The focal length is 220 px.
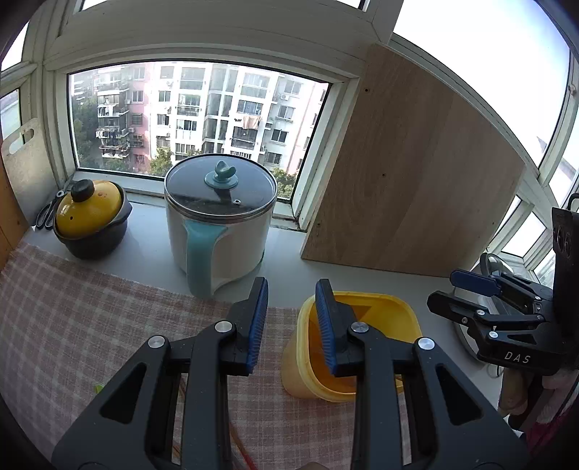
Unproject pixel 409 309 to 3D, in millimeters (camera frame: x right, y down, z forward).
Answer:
(143, 97, 228)

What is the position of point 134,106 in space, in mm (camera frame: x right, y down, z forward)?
(-333, -261, 337)

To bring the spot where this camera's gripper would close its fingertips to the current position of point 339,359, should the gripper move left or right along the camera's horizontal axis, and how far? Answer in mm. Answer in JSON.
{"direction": "right", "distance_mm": 16}

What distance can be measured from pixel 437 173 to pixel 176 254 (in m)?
0.483

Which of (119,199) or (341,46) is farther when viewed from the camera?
(119,199)

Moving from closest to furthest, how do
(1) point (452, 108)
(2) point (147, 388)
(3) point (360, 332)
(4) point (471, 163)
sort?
(2) point (147, 388) < (3) point (360, 332) < (1) point (452, 108) < (4) point (471, 163)

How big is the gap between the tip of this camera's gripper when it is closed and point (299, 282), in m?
0.275

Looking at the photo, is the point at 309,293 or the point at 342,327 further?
the point at 309,293

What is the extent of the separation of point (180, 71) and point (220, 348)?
45.6cm

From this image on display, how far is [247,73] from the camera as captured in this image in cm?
32.9

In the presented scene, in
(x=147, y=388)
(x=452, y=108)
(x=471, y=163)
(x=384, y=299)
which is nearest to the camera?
(x=147, y=388)

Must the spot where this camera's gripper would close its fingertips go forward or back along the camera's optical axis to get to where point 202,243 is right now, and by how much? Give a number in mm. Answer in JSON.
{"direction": "forward", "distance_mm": 105}

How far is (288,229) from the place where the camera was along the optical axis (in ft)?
1.636

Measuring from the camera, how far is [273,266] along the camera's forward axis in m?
0.409

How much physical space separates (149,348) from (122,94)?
518 millimetres

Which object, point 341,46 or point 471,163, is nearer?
point 341,46

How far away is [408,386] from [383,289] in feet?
1.377

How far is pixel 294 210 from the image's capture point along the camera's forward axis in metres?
0.508

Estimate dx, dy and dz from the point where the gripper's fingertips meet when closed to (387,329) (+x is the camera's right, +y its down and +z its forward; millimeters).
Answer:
(128, 99, 122)

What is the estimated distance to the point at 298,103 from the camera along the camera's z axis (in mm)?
377

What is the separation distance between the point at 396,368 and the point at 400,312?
20.7 cm

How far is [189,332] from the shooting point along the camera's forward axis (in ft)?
0.893

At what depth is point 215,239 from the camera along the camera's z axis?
243 mm

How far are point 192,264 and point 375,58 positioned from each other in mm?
377

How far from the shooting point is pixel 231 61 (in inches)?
11.86

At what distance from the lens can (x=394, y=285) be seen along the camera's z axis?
45.3 centimetres

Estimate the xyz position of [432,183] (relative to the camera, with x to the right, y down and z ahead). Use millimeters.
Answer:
(272, -86, 358)
